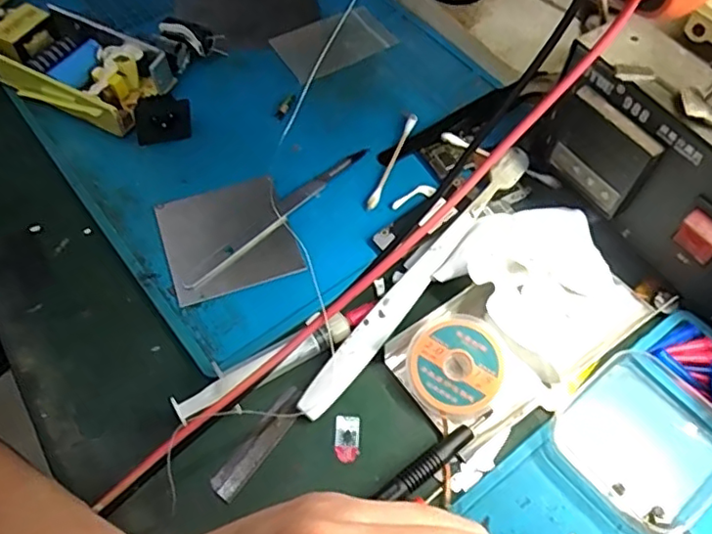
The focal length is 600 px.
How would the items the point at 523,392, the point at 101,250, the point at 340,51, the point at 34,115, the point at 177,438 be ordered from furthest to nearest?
the point at 340,51
the point at 34,115
the point at 101,250
the point at 523,392
the point at 177,438

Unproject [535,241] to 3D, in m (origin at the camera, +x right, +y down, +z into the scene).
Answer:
(0.089, -0.013, 0.303)

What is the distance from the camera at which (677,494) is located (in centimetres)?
25.8

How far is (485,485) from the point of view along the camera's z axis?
25.8 cm

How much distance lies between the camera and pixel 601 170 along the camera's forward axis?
294mm

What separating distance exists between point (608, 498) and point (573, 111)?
6.95 inches

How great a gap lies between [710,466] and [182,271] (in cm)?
25.6

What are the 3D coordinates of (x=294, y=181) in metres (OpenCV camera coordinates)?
(-0.035, -0.048, 0.339)

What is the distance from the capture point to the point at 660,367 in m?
0.284

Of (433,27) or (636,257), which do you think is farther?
(433,27)

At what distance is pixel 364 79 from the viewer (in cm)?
37.6

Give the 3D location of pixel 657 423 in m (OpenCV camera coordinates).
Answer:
(0.133, 0.069, 0.274)

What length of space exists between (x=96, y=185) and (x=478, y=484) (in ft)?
0.833

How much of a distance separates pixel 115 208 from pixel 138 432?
4.98 inches

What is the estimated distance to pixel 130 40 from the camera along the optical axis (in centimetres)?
35.5

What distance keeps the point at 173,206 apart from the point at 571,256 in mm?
211

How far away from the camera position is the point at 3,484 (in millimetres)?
227

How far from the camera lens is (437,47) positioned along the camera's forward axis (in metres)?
0.392

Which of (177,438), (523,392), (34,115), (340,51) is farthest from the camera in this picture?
(340,51)

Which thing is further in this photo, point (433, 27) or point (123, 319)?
point (433, 27)

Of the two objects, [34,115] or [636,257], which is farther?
[34,115]

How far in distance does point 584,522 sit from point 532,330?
0.085m

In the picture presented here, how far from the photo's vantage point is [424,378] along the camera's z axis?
27.2 cm
